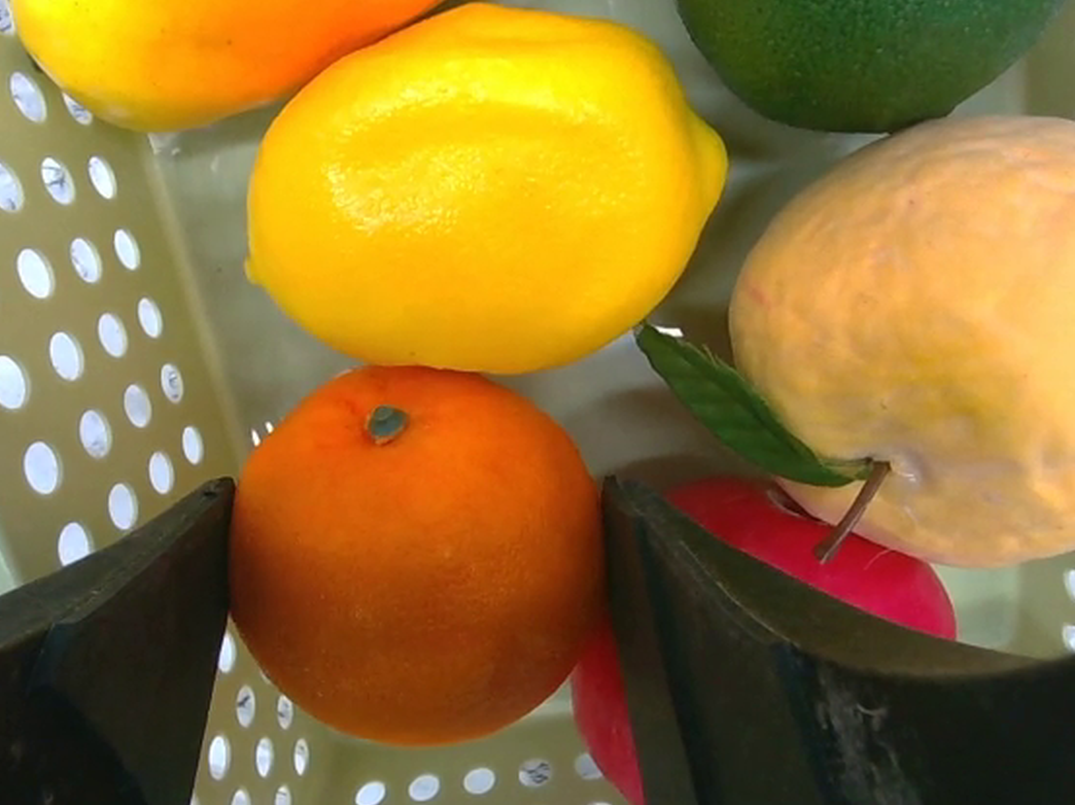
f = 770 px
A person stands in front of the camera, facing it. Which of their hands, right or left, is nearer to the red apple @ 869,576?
Left
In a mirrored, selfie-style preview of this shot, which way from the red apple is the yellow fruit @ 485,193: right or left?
Right
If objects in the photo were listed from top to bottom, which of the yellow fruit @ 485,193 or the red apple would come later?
The red apple
